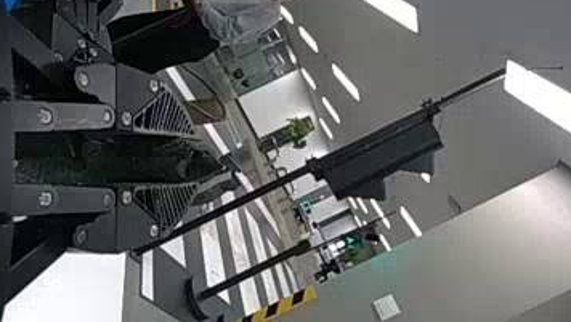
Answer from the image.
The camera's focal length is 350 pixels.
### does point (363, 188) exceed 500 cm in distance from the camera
no

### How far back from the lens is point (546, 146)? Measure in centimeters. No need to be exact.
236 cm

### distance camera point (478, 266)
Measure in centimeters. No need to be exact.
203 cm

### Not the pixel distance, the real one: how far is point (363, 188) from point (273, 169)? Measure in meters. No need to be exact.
7.86 m

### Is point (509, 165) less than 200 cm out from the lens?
no

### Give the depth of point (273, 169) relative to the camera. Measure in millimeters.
9885 mm

